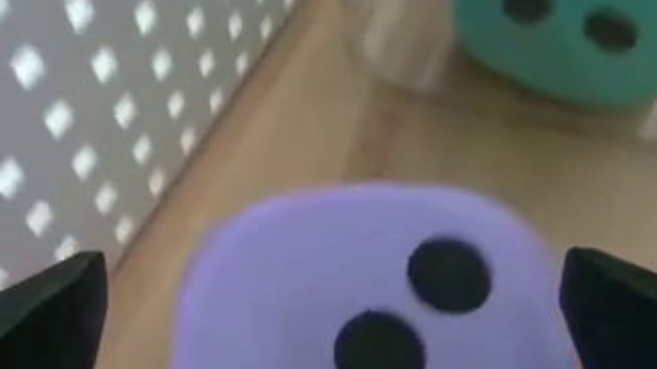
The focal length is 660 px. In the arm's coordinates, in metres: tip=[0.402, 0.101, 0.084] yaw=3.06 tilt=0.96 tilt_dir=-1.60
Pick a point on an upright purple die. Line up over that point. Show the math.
Upright purple die: pixel (375, 347)
Going straight down, the gripper lands at: (341, 323)
Offset right in the image ≈ 0.006 m
Offset up in the image ≈ -0.004 m
Image right, in the arm's axes = (cos(yaw), sin(yaw)) = (cos(3.06), sin(3.06)) = (-0.997, 0.082)
Image up, in the arm's axes = (-sin(yaw), cos(yaw)) = (-0.082, -0.997)
Move = offset right · image right + offset up · image up = 0.006 · (-0.997, 0.082) + (-0.004) · (-0.082, -0.997) = (-0.006, 0.004) m
Target = tip + move = (0.402, 0.101) + (-0.006, 0.004) = (0.396, 0.105) m
Distance to move = √((-0.006)² + 0.004²) = 0.007 m
Lined up already (within 0.02 m)? 0.007 < 0.02, so yes
